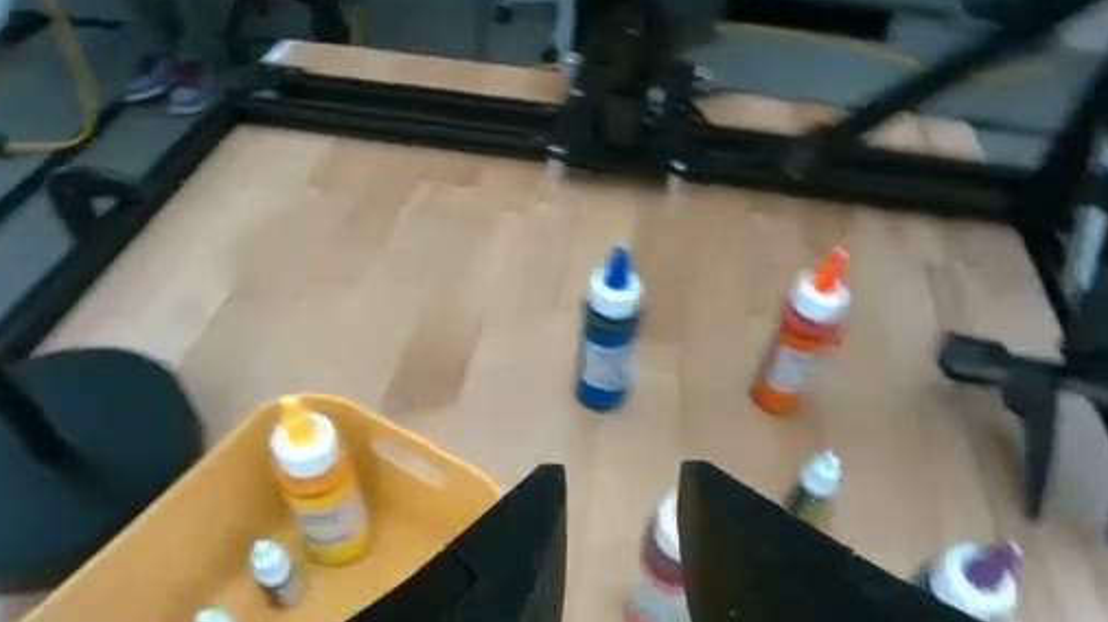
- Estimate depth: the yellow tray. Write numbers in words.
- thirty-two centimetres
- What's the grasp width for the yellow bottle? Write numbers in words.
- three centimetres
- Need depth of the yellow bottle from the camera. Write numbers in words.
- thirty-three centimetres
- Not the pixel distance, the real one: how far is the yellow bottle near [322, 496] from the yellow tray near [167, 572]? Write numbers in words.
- eight centimetres
